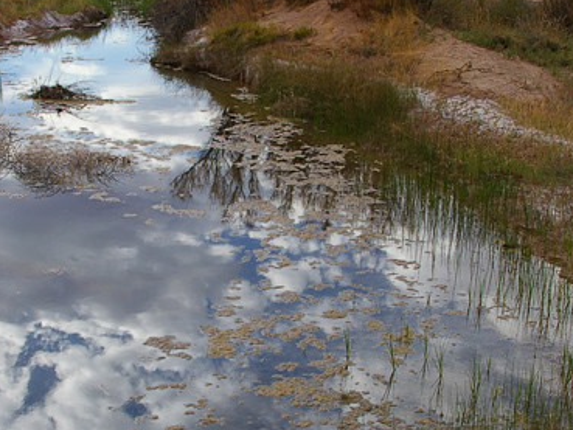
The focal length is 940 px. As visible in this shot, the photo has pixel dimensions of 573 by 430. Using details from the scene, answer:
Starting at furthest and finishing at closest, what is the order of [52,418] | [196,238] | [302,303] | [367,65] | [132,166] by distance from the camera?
[367,65], [132,166], [196,238], [302,303], [52,418]

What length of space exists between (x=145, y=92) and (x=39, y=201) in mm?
4157

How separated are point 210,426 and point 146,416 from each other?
13.9 inches

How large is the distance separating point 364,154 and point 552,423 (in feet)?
15.6

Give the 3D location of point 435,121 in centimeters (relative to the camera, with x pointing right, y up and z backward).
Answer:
(146, 92, -943)

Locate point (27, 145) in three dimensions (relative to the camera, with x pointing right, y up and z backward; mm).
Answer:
(-2595, 699, -9301)

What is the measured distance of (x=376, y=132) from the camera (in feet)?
31.4

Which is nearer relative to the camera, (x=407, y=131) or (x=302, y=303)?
(x=302, y=303)

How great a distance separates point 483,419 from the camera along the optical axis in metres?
4.87

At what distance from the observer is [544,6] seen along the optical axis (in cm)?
1239

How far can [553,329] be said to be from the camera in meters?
5.84

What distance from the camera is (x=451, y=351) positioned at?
5.57 m

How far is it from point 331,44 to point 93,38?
17.9ft

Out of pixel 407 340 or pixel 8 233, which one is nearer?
pixel 407 340

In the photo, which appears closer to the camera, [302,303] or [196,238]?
[302,303]

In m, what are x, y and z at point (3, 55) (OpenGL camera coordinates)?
(-4.14, 2.34, -13.60)

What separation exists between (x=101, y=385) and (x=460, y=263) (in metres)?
2.86

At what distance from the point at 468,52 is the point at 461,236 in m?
4.37

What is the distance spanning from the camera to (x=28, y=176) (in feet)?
28.3

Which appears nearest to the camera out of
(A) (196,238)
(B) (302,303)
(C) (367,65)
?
(B) (302,303)

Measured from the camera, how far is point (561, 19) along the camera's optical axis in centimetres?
1215

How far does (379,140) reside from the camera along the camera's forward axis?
940cm

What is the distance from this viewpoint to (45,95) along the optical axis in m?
11.2
